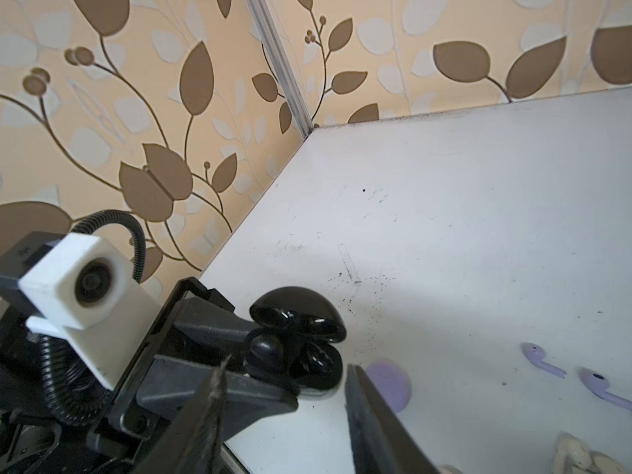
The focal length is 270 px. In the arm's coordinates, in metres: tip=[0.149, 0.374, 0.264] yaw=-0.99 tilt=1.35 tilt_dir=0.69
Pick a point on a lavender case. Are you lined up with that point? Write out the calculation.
Lavender case: pixel (388, 381)
Going straight down, the gripper lands: below the image
Offset right in the image: about 0.015 m
Offset up in the image: about 0.079 m
Image right, in the arm's axes = (cos(yaw), sin(yaw)) = (cos(-0.99), sin(-0.99)) = (0.549, -0.836)
Image up, in the arm's axes = (-sin(yaw), cos(yaw)) = (0.836, 0.549)
Move = offset right * image right + offset up * image up = 0.015 * (0.549, -0.836) + 0.079 * (0.836, 0.549) = (0.074, 0.031) m
Goal = tip + move = (0.149, 0.374) + (0.074, 0.031) = (0.223, 0.405) m
Distance to move = sqrt(0.074^2 + 0.031^2) = 0.080 m
Lined up (within 0.02 m)? 0.080 >= 0.02, so no
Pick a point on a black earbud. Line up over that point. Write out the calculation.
Black earbud: pixel (266, 348)
Going straight down, the gripper lands: below the image
Offset right in the image: about -0.015 m
Offset up in the image: about 0.022 m
Image right, in the arm's axes = (cos(yaw), sin(yaw)) = (cos(-0.99), sin(-0.99)) = (0.549, -0.836)
Image up, in the arm's axes = (-sin(yaw), cos(yaw)) = (0.836, 0.549)
Move = offset right * image right + offset up * image up = -0.015 * (0.549, -0.836) + 0.022 * (0.836, 0.549) = (0.010, 0.025) m
Goal = tip + move = (0.149, 0.374) + (0.010, 0.025) = (0.159, 0.399) m
Distance to move = sqrt(0.010^2 + 0.025^2) = 0.027 m
Lined up already (within 0.02 m)? 0.027 >= 0.02, so no
